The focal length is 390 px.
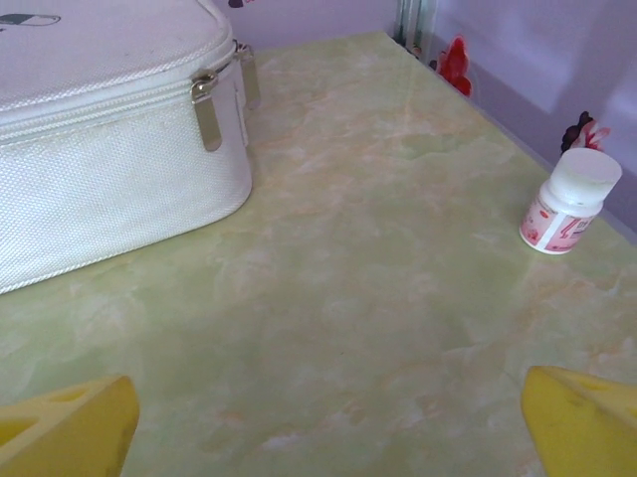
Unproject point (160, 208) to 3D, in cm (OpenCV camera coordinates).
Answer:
(-8.4, -1.6, 20.1)

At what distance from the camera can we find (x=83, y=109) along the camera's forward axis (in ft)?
0.503

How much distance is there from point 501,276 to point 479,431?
81mm

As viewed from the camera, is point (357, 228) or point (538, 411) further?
point (357, 228)

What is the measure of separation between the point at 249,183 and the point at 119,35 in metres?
0.099

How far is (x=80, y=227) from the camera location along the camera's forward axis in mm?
188

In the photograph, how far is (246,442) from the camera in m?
0.151

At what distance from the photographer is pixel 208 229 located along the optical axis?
8.96 inches

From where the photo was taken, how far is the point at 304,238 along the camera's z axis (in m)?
0.222

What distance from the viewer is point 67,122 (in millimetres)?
154

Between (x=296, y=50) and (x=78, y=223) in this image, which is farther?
(x=296, y=50)

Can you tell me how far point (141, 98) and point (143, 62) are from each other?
0.64 inches

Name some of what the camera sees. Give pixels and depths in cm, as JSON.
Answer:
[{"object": "white zipped box", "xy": [109, 129], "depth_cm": 16.3}, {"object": "pink label", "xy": [570, 231], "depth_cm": 19.3}]

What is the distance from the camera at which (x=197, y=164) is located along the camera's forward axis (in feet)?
0.637

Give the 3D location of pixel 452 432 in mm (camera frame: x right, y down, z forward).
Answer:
(52, 76, 151)

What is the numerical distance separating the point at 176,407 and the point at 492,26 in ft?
1.313

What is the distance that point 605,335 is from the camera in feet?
0.581

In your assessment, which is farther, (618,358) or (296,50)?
(296,50)
